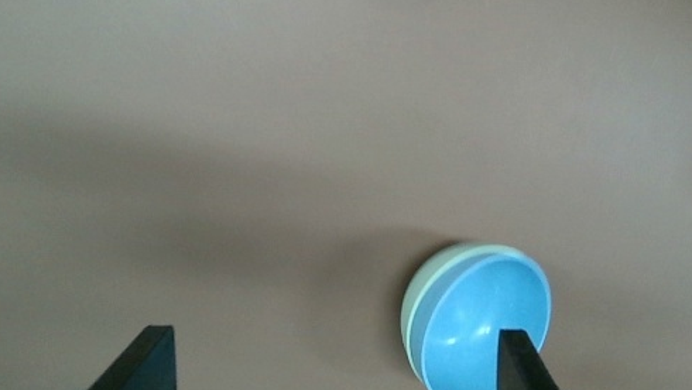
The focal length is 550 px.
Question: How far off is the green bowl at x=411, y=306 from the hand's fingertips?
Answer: 307 mm.

